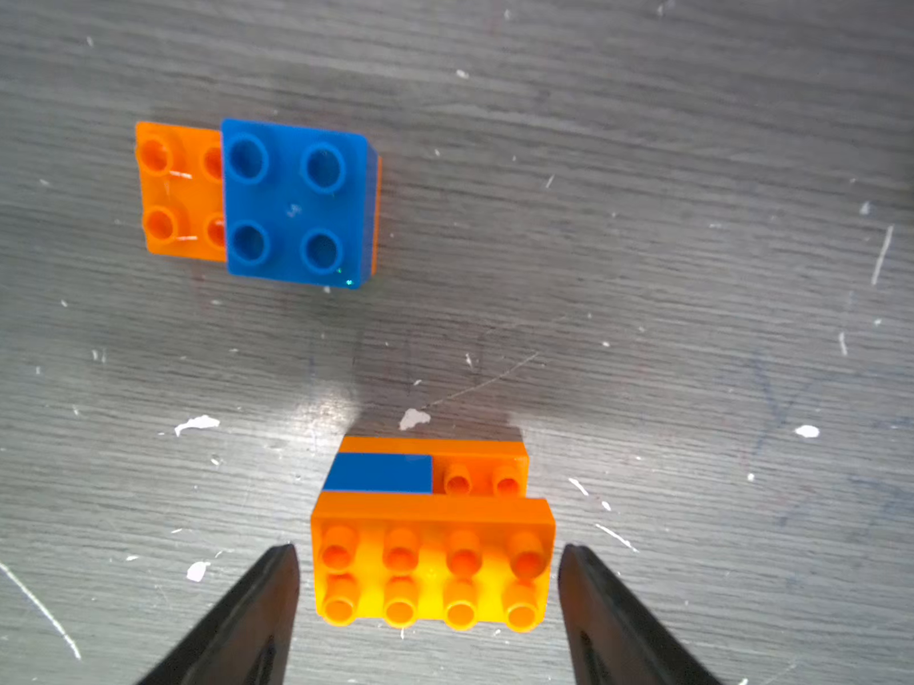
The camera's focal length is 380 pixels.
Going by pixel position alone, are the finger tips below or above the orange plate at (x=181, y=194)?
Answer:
Below.
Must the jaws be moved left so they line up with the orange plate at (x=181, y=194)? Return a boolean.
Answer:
True
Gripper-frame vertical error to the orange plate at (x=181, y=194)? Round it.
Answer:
3 in up.
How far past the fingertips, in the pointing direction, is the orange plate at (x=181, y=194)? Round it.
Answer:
2 in forward.
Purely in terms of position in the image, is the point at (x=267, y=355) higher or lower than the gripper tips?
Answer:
Higher.
